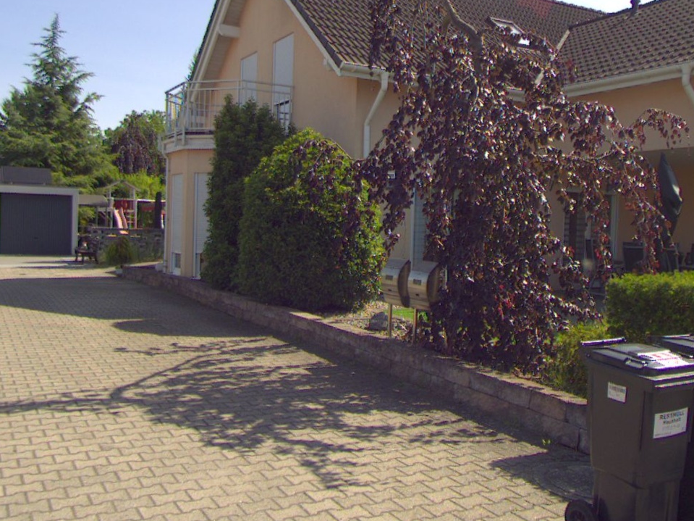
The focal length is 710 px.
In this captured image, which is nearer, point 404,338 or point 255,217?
point 404,338

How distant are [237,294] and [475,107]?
5.88m

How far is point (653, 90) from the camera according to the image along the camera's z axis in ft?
39.7

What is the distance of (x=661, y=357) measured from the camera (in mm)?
3263

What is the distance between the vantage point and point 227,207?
1206cm

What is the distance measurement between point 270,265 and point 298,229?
0.66m

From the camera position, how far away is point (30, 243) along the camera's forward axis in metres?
26.5

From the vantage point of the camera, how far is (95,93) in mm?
35091

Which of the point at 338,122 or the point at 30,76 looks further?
the point at 30,76

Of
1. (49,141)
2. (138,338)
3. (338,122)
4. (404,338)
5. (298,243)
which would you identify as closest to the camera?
(404,338)

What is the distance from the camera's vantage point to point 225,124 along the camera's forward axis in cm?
1217

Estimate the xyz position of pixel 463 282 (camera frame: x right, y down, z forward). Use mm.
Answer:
(1033, 185, 6426)

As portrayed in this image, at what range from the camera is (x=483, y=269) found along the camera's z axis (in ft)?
21.2

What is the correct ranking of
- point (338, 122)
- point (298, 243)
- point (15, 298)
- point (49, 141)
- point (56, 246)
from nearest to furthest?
point (298, 243) < point (15, 298) < point (338, 122) < point (56, 246) < point (49, 141)

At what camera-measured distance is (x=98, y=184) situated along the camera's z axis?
35246 mm

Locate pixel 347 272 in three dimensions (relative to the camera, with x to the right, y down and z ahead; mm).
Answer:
(-7, 168, 10008)

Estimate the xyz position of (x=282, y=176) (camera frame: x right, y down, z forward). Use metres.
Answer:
(-0.92, -1.14, 9.96)

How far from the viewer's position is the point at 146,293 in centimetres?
1274

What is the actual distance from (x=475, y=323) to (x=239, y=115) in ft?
21.1

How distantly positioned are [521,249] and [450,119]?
4.36 feet

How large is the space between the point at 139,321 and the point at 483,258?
16.1 ft

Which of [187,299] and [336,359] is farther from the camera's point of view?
[187,299]

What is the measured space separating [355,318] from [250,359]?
229 centimetres
